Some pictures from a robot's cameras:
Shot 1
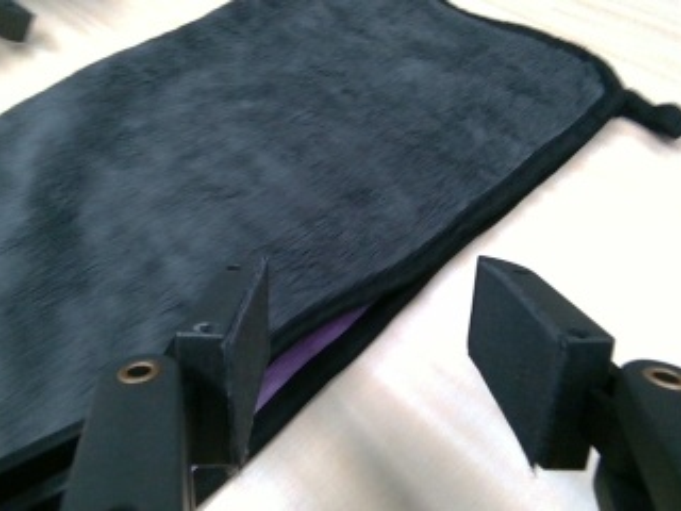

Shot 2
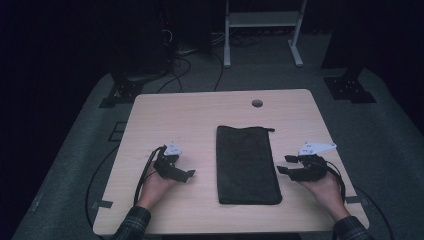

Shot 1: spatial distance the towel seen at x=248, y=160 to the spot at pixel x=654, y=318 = 16.6 cm.
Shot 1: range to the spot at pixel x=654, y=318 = 16.4 cm.
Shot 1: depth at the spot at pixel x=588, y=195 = 19.6 cm.
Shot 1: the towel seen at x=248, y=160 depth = 19.9 cm.
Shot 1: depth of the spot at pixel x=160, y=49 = 23.9 cm.
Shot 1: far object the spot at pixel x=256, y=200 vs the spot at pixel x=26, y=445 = The spot at pixel x=256, y=200.
